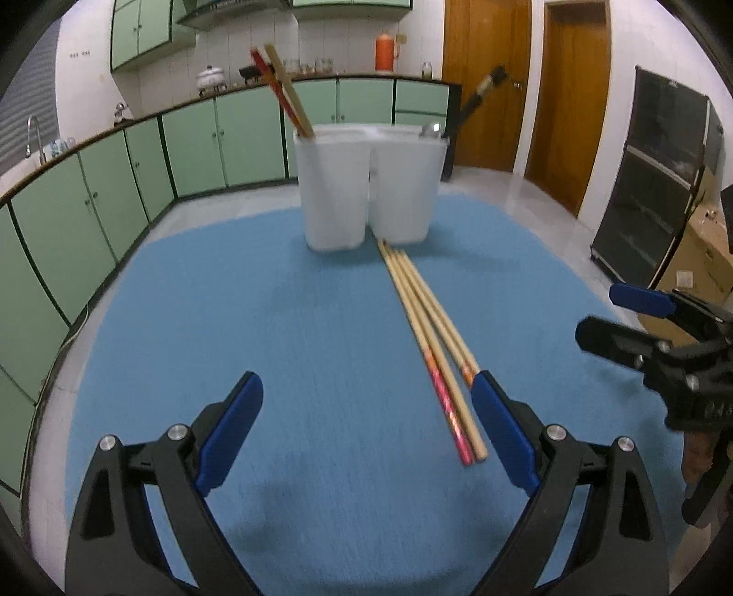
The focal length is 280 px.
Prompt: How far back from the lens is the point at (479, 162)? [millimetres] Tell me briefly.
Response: In this image, the depth of the point at (479, 162) is roughly 2395 millimetres.

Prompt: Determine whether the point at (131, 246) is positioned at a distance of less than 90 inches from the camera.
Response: Yep

